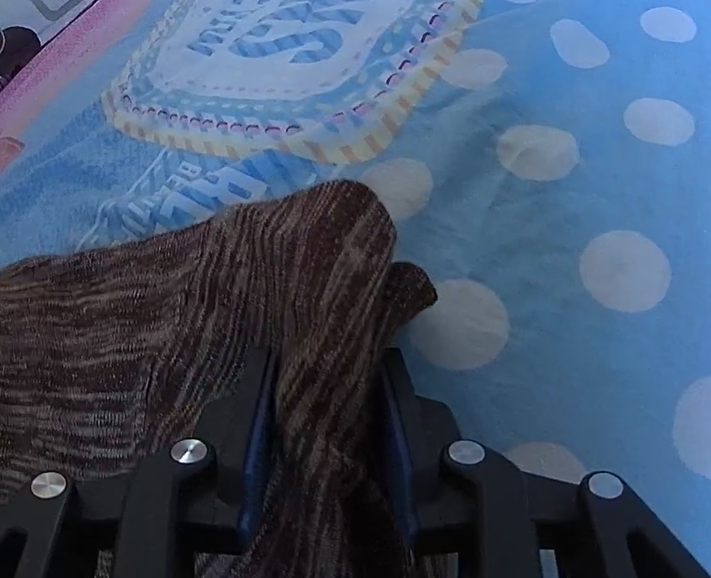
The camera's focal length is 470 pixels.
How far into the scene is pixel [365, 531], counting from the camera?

9.2 centimeters

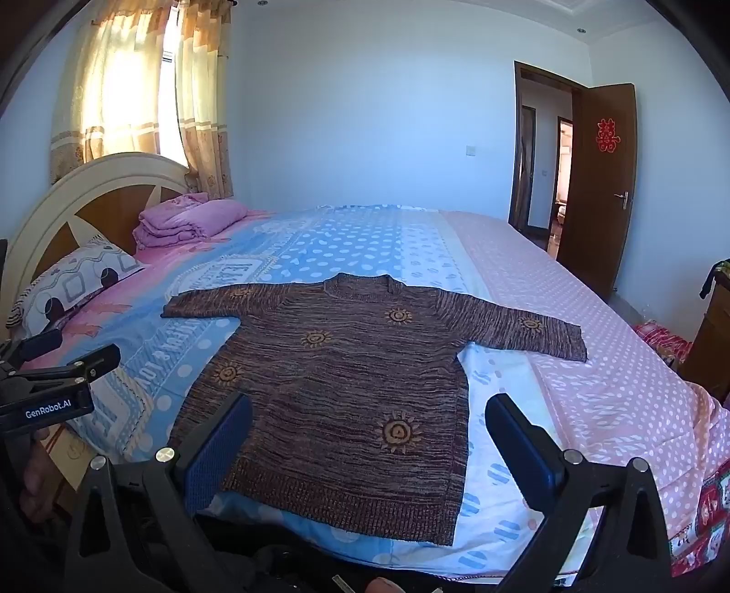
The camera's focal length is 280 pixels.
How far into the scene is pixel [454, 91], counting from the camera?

178.8 centimeters

